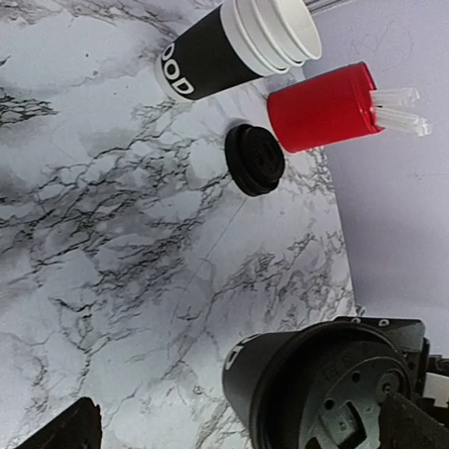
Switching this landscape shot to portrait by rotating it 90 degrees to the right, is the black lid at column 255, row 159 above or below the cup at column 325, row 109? Above
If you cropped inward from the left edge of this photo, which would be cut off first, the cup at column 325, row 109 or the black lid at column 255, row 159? The black lid
